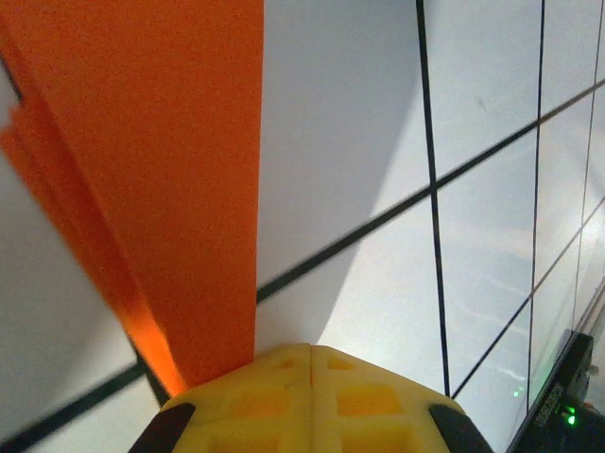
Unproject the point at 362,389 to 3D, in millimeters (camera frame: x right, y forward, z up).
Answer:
(12, 71, -31)

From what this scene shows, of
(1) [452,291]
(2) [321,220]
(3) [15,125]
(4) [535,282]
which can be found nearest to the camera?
(3) [15,125]

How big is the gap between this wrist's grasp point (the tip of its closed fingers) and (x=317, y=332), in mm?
9

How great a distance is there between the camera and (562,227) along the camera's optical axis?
0.244m

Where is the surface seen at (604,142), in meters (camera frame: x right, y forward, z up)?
(0.232, 0.283, 0.066)

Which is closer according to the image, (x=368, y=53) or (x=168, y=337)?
(x=168, y=337)

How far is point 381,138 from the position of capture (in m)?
0.104

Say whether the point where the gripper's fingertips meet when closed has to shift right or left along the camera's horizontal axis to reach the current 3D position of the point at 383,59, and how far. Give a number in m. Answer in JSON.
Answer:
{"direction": "right", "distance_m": 0.021}

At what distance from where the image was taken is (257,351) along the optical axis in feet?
0.285

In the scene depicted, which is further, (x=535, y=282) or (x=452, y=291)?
(x=535, y=282)

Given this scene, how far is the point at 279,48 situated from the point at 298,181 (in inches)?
1.11

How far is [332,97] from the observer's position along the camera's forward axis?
3.50 inches

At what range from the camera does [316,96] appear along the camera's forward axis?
0.281 feet

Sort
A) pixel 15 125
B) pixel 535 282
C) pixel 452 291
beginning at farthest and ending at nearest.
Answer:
pixel 535 282, pixel 452 291, pixel 15 125

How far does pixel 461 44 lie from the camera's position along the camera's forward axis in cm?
12.4

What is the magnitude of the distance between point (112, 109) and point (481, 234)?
0.149 metres

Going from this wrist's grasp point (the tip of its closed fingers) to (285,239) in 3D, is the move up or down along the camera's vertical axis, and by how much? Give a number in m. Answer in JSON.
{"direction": "up", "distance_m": 0.032}

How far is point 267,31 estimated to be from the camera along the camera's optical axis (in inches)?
2.94

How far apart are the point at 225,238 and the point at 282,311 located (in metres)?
0.026

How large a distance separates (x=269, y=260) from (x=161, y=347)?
29 mm

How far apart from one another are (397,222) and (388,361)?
4.7cm

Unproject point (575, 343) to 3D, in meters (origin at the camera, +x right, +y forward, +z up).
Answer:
(0.243, 0.328, -0.102)

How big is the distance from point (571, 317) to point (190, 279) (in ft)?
1.143

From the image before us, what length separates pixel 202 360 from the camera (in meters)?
0.074

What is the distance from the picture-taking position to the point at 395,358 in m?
0.127

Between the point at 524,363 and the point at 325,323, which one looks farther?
the point at 524,363

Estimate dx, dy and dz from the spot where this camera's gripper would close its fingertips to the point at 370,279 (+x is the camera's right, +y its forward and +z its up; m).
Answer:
(0.019, 0.017, 0.019)
